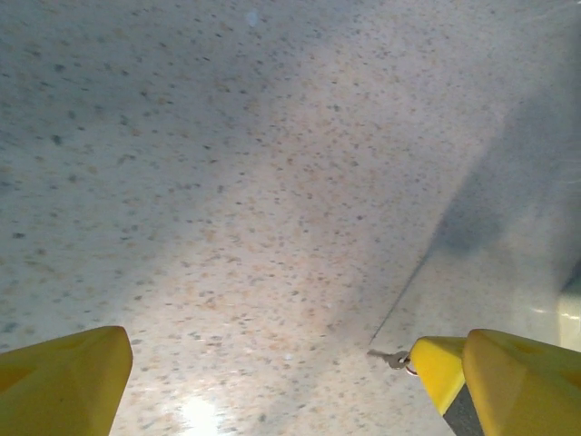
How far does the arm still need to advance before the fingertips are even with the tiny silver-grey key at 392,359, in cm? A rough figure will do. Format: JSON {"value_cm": 12}
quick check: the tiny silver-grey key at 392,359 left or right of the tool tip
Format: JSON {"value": "right"}
